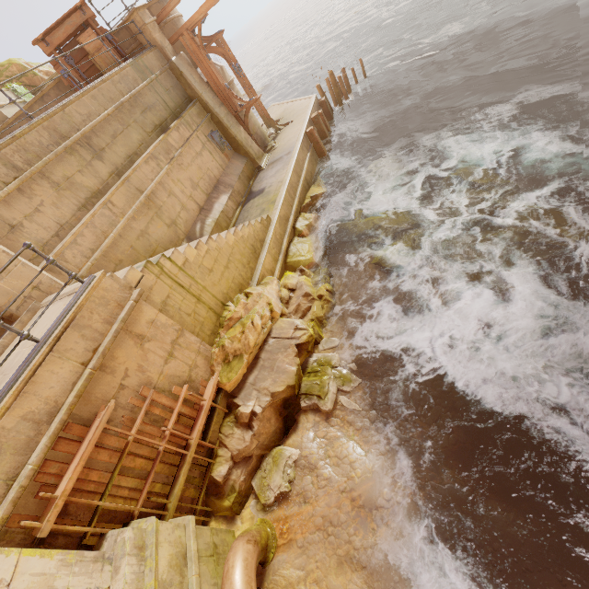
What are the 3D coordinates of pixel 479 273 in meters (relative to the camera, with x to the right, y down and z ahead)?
(4.46, -0.50, 7.09)

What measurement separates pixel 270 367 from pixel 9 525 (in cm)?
469

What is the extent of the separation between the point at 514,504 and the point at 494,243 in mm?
5570

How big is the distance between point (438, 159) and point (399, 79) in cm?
1090

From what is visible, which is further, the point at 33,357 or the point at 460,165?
the point at 460,165

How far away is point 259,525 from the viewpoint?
5496 millimetres

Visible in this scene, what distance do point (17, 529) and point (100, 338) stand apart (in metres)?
2.56

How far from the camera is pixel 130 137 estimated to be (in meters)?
9.60

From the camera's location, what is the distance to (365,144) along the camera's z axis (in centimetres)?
1553

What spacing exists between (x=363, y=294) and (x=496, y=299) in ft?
10.3

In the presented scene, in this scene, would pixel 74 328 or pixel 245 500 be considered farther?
pixel 245 500

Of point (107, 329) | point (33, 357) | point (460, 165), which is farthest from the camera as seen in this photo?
point (460, 165)

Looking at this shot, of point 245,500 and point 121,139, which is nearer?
point 245,500

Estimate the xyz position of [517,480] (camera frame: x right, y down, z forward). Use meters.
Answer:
(3.68, 3.07, 4.85)

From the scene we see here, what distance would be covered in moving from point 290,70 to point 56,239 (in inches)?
1728

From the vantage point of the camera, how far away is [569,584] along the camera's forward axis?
398 cm

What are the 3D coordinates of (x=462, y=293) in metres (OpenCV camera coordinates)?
(4.06, -0.03, 7.12)

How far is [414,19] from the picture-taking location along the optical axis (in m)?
24.1

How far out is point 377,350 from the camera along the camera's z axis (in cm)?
724

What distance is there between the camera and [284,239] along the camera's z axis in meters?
10.6

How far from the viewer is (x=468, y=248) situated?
7715 mm

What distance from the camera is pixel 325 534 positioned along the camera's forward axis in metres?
5.21

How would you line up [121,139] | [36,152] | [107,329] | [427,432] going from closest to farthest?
[107,329]
[427,432]
[36,152]
[121,139]
